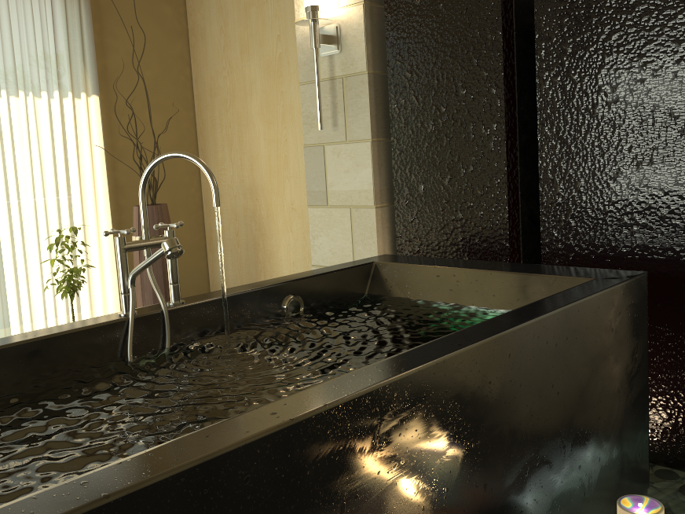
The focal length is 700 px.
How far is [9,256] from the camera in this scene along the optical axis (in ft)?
12.6

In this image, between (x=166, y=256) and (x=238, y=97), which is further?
(x=238, y=97)

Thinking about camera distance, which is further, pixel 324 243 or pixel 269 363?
pixel 324 243

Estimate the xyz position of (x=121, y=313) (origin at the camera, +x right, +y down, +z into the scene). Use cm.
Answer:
(-64, 16, 201)

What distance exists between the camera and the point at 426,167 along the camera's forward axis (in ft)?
9.96

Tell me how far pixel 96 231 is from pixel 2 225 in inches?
21.4

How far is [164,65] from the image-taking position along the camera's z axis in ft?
14.7

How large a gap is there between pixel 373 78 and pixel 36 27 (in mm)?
2030

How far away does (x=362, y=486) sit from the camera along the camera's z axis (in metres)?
1.25

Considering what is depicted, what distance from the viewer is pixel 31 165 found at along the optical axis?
3.89 meters

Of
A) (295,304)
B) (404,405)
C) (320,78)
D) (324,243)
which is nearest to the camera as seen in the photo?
(404,405)

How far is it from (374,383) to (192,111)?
3.76m

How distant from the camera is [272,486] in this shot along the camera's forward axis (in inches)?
43.1

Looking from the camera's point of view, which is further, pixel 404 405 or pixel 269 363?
pixel 269 363

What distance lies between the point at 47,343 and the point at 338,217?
1832 millimetres

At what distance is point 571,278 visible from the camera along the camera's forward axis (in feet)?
7.11

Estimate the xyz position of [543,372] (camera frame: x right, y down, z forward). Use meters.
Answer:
(0.49, 0.28, 1.72)

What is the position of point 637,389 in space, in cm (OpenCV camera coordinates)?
(91, 41, 216)

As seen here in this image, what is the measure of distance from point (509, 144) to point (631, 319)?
94 cm

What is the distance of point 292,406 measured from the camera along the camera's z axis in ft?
3.86

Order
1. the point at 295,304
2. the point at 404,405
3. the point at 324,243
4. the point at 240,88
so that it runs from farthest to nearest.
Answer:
the point at 240,88, the point at 324,243, the point at 295,304, the point at 404,405

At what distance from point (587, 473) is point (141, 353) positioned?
4.23ft

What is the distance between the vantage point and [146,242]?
2.03 metres
